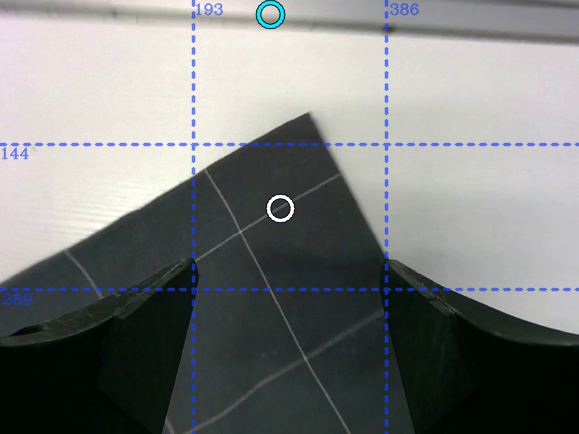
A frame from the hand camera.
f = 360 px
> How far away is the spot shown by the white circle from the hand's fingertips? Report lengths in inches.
Looks like 3.3 inches.
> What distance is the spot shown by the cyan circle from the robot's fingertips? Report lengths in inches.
My estimate: 7.5 inches.
